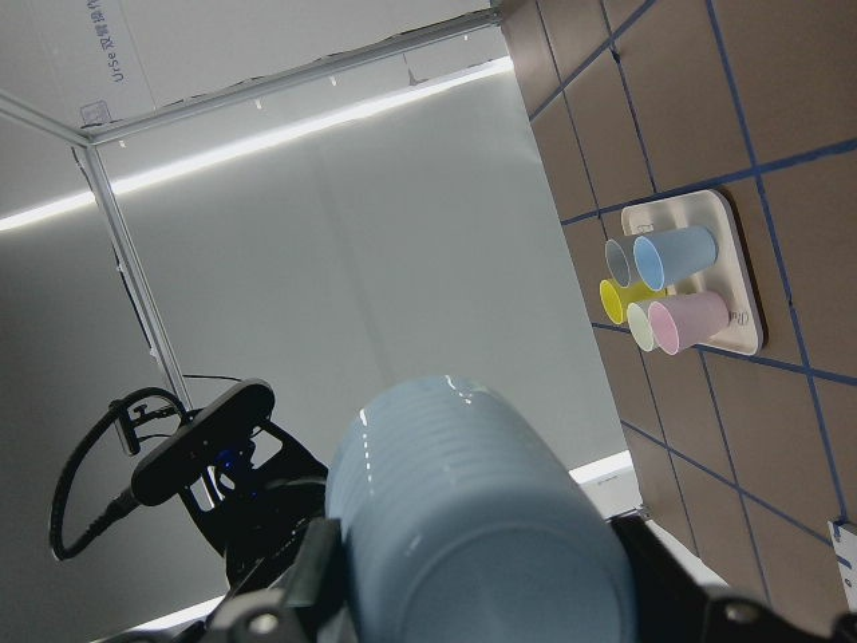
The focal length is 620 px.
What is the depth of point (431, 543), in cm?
12.1
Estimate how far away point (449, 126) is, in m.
2.45
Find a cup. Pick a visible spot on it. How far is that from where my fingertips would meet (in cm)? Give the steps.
Where the fingertips would meet: pixel (477, 545), depth ≈ 16.0 cm
Cup: pixel (671, 255), depth ≈ 80.2 cm
Forward = object depth - fingertip depth = 80.2 - 16.0 = 64.2 cm
Right of the fingertips ≈ 29.7 cm
Down from the fingertips ≈ -14.3 cm
Straight-line distance = sqrt(forward^2 + right^2 + down^2) = sqrt(64.2^2 + 29.7^2 + (-14.3)^2) = 72.2 cm
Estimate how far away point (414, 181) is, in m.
2.48
